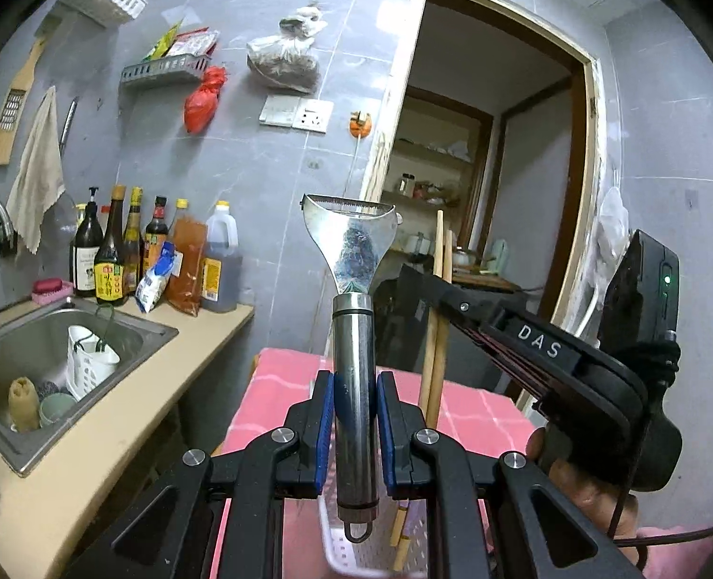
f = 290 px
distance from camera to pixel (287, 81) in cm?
53.5 cm, roughly.
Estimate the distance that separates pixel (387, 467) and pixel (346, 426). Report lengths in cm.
Roughly 3.8 cm in a straight line.
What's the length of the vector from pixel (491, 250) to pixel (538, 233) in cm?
Estimated: 32.2 cm.
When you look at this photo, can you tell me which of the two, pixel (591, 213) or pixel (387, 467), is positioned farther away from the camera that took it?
I think pixel (591, 213).
